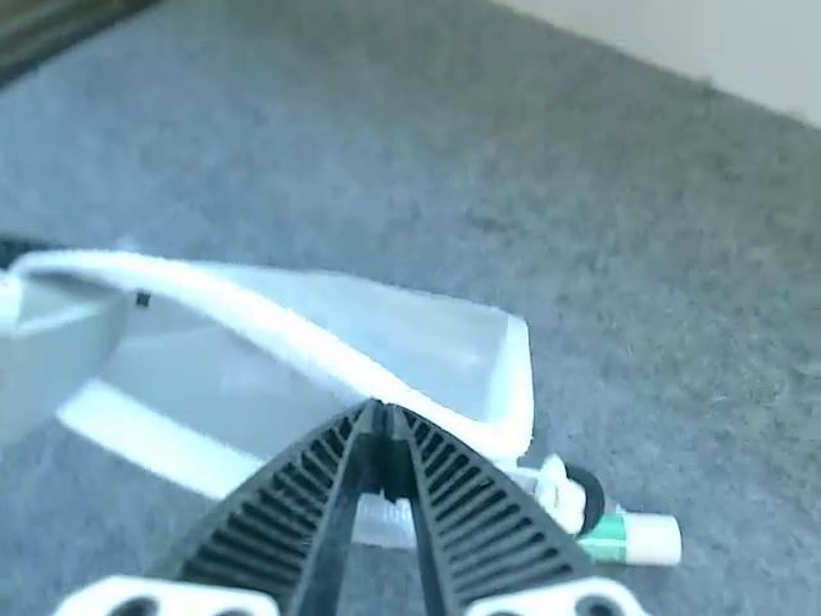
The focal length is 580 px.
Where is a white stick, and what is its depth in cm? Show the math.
Location: (627, 540)
Edges: (628, 563), (632, 512)
Apparent span = √((632 − 628)² + (563 − 512)²) = 51 px
Actual span ≈ 1.9 cm
Distance = focal length × actual span ÷ apparent span = 580 × 1.9 ÷ 51 = 21.6 cm
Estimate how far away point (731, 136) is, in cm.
32.1
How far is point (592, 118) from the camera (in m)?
0.337
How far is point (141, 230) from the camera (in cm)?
33.1
